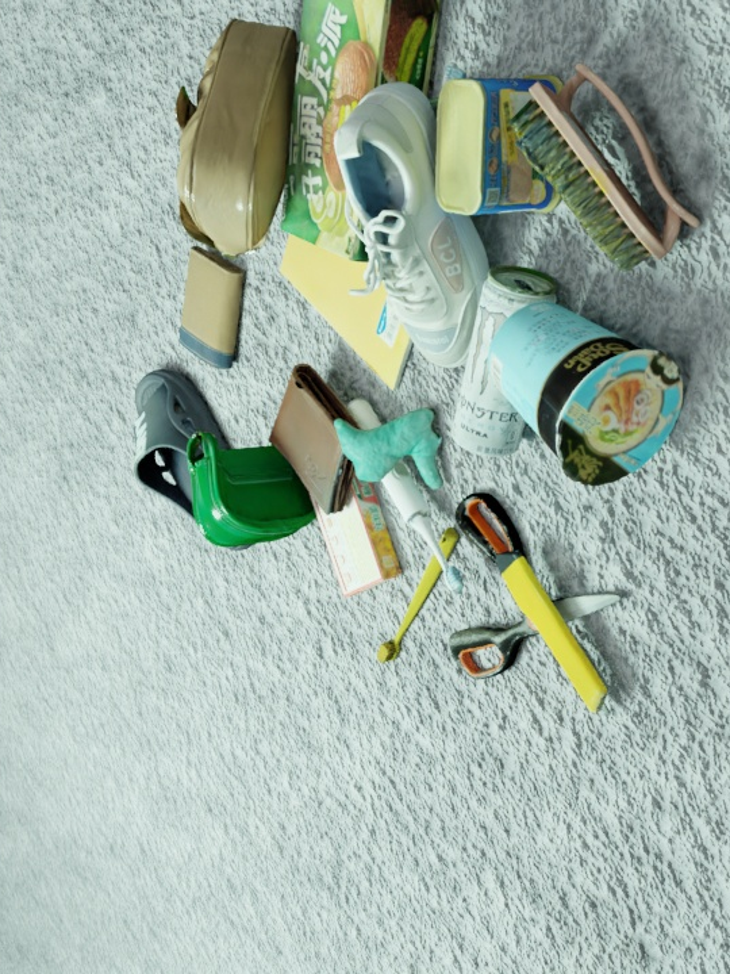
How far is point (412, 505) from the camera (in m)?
1.126
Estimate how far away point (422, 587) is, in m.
1.173
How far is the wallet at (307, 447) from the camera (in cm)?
120.5
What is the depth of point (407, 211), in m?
0.933
